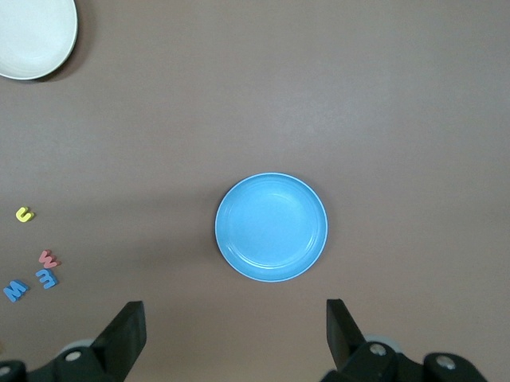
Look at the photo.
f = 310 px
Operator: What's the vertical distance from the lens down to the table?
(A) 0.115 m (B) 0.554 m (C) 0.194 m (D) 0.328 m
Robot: B
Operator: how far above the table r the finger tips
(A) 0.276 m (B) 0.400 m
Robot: B
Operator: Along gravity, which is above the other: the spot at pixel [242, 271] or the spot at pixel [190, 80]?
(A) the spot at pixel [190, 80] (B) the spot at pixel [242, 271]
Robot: B
